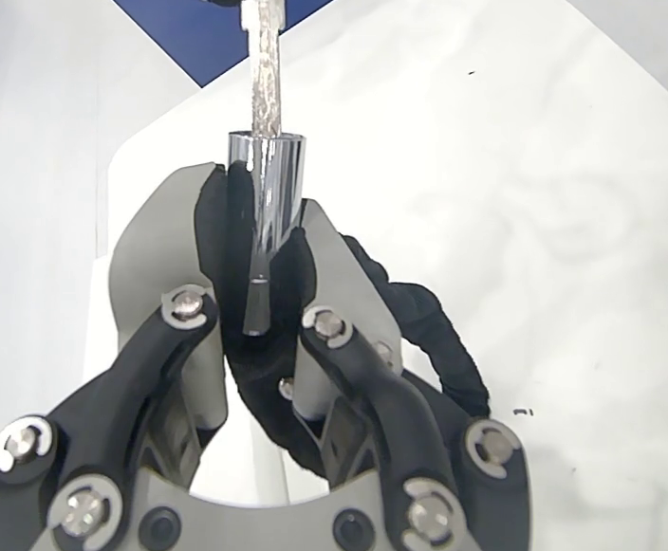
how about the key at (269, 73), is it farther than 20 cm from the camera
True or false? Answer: False
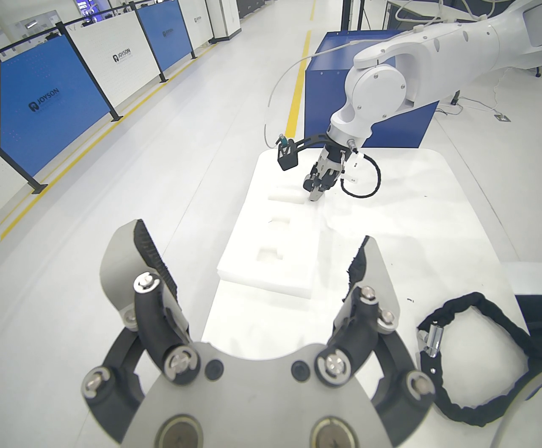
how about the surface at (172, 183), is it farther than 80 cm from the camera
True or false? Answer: True
